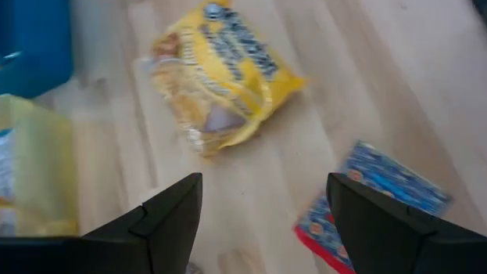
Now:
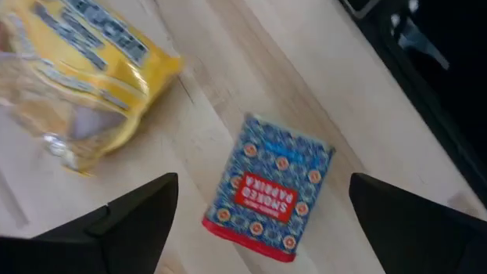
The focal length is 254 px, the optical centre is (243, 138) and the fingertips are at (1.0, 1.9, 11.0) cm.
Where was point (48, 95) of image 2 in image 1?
[196, 93]
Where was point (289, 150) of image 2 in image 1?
[397, 187]
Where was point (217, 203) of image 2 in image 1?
[312, 216]
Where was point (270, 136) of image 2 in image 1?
[380, 169]
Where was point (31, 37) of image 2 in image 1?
[194, 48]
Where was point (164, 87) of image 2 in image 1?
[284, 101]
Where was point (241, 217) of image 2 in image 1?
[332, 236]
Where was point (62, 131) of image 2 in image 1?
[199, 123]
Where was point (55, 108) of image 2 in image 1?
[197, 104]
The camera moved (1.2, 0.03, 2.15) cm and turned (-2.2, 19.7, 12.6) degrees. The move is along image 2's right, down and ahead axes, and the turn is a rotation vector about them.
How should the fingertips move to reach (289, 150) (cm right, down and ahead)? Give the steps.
Match in image 1: (397, 187)
Lens distortion: small
Corrected for the turn = (397, 187) rotated by (2.2, -19.7, -12.6) degrees = (300, 150)
Disparity in x = 300 − 289 = 11 px
Pixels from centre = 300 − 243 = 57 px
Depth = (focal length × move right − pixels from centre × move ahead) ÷ disparity = (254 × 1.2 − 57 × 2.15) ÷ 11 = (304.8 − 122.55) ÷ 11 = 182.25 ÷ 11 = 16.6 cm
Right of the camera = (x − centre x) × depth ÷ focal length = (289 − 243) × 16.6 ÷ 254 = 3.0 cm
Down from the camera = (y − centre y) × depth ÷ focal length = (150 − 138) × 16.6 ÷ 254 = 0.8 cm
From the fingertips = (right, down, depth) − fingertips = (3.0, 0.8, 16.6) − (1.0, 1.9, 11.0) = (2.0, -1.1, 5.6) cm
If I closed now, would that point be between the fingertips? no
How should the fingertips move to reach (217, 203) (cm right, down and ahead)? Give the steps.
Match in image 1: (312, 216)
Lens distortion: small
Corrected for the turn = (312, 216) rotated by (2.2, -19.7, -12.6) degrees = (237, 196)
Disparity in x = 237 − 217 = 20 px
Pixels from centre = 237 − 243 = -6 px
Depth = (focal length × move right − pixels from centre × move ahead) ÷ disparity = (254 × 1.2 − (-6) × 2.15) ÷ 20 = (304.8 − (-12.9)) ÷ 20 = 317.7 ÷ 20 = 15.9 cm
Right of the camera = (x − centre x) × depth ÷ focal length = (217 − 243) × 15.9 ÷ 254 = -1.6 cm
Down from the camera = (y − centre y) × depth ÷ focal length = (203 − 138) × 15.9 ÷ 254 = 4.1 cm
From the fingertips = (right, down, depth) − fingertips = (-1.6, 4.1, 15.9) − (1.0, 1.9, 11.0) = (-2.6, 2.2, 4.9) cm
If I closed now, would that point be between the fingertips? no
